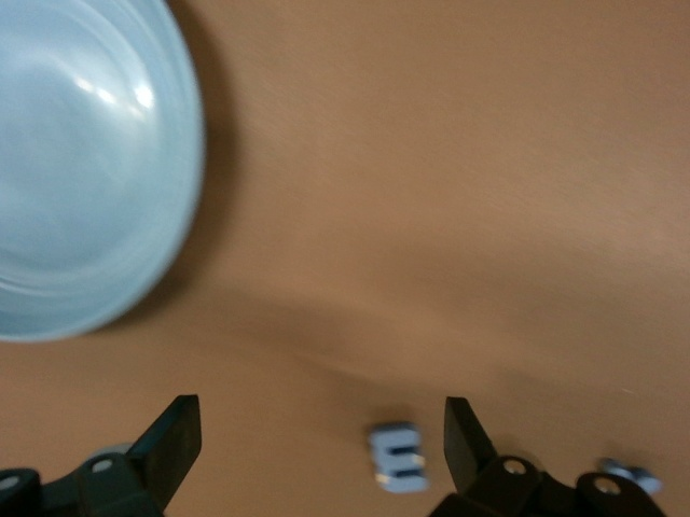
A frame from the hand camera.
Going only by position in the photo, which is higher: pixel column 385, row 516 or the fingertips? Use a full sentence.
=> The fingertips are higher in the photo.
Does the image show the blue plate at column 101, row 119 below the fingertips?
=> No.
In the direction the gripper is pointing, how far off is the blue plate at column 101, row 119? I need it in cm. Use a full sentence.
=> Looking down the gripper's axis, the fingertips are behind the blue plate at column 101, row 119 by 4.6 cm.
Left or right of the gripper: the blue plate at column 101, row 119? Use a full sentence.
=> To center on the blue plate at column 101, row 119, the arm must translate left.
